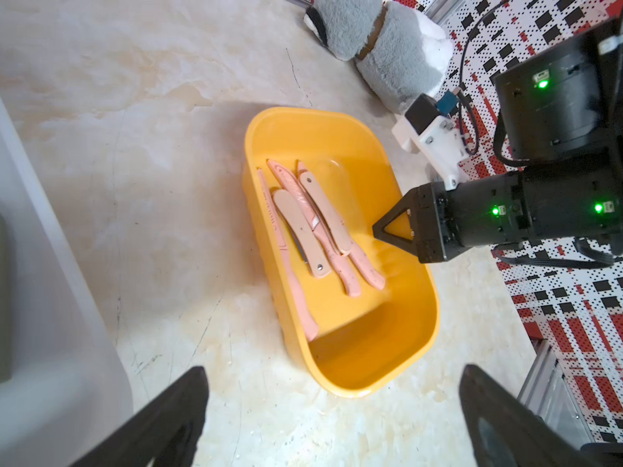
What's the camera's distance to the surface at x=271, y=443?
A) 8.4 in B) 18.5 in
A)
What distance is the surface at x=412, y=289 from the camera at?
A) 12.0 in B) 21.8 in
A)
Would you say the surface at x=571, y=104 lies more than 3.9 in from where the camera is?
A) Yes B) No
A)
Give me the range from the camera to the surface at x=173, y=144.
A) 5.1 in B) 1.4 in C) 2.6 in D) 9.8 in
D)
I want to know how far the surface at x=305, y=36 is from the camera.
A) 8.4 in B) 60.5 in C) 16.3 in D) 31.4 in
C)
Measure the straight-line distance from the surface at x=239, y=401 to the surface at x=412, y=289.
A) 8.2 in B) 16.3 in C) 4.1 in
A)
